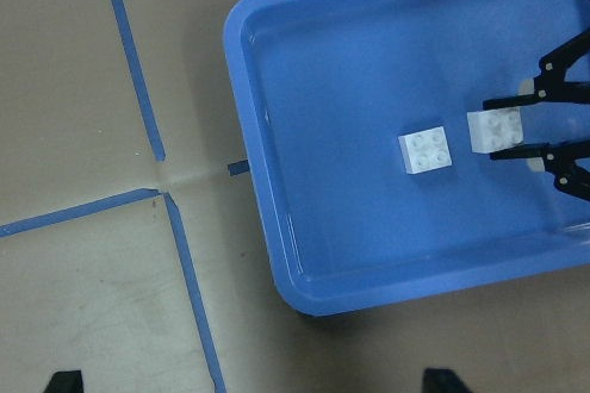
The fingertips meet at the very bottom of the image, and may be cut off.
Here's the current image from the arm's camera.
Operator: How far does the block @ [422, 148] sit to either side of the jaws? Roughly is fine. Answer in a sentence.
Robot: Seen from the wrist camera, the block @ [422, 148] is offset from the fingertips by 0.16 meters right.
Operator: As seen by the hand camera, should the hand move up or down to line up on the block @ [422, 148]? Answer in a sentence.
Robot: Aiming the end effector at the block @ [422, 148] requires, in the camera image, a move up.
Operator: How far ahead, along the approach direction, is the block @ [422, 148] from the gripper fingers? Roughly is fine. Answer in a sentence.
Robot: Along where the gripper points, the separation between its tips and the block @ [422, 148] is 0.30 meters.
